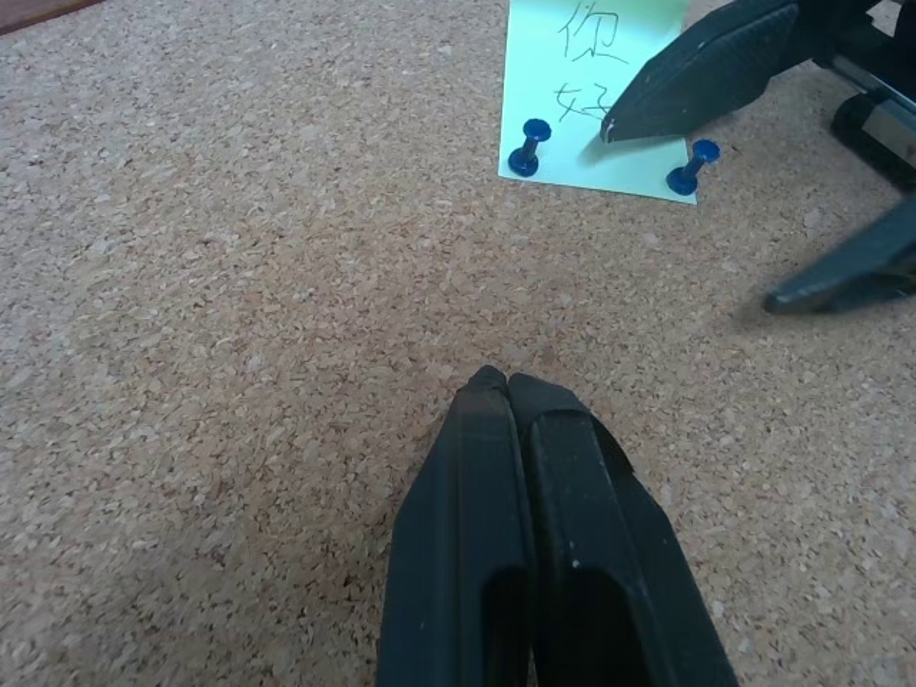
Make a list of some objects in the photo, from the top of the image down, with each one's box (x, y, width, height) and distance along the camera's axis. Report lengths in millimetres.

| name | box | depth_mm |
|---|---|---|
| light green sticky note | [500, 0, 196, 203] | 168 |
| blue push pin | [508, 119, 43, 58] | 141 |
| blue push pin | [667, 139, 53, 57] | 142 |

